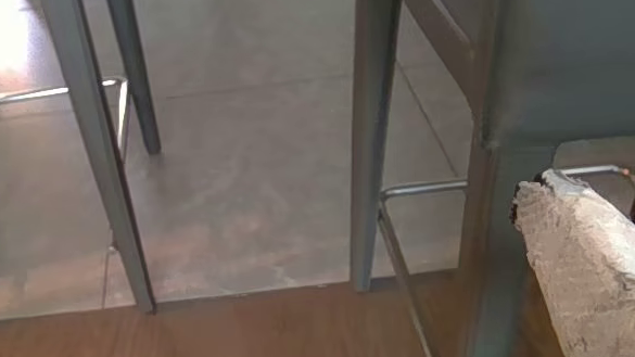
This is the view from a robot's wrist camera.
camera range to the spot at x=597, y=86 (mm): 407
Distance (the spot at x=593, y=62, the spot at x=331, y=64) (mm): 1185
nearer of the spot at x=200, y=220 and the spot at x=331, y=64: spot at x=200, y=220
